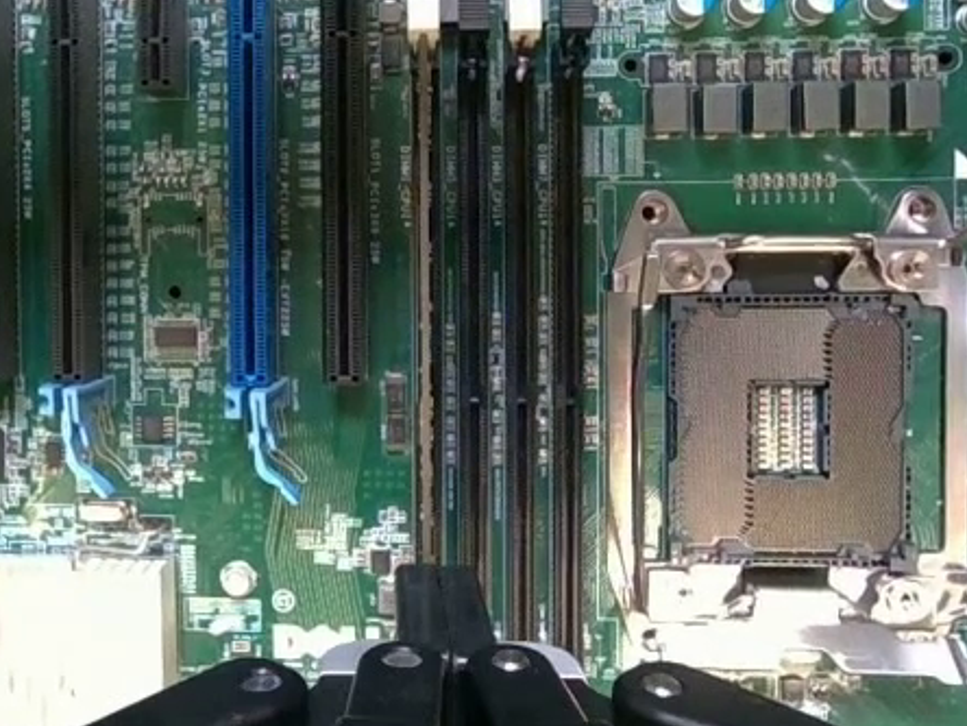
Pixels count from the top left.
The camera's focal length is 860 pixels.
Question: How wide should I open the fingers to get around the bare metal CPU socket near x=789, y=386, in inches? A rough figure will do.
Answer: 2in

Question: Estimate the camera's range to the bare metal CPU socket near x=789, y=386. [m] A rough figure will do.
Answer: 0.19m

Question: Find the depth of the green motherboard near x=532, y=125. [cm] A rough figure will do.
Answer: 19cm

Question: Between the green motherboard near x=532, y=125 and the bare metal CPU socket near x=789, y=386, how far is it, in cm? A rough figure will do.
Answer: 8cm

